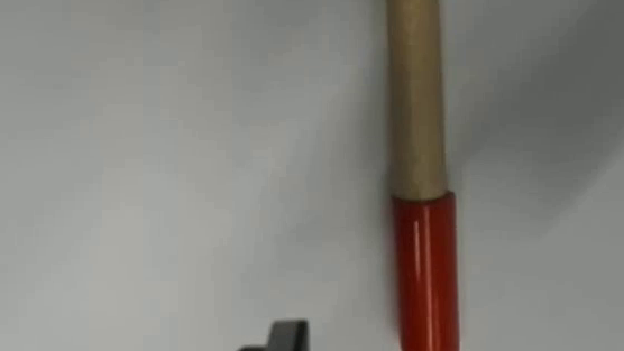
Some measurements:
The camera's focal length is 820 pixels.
Operator: the depth at the spot at pixel 556,119 (inches)?
Robot: Depth: 8.6 in.
Operator: If I'm looking through this camera, how far away is the spot at pixel 184,224 (inches)?
Robot: The depth is 9.1 in.
Operator: Quick check: how far is the spot at pixel 541,165 from the spot at pixel 497,335 (inches)?
Robot: They're about 2.0 in apart.
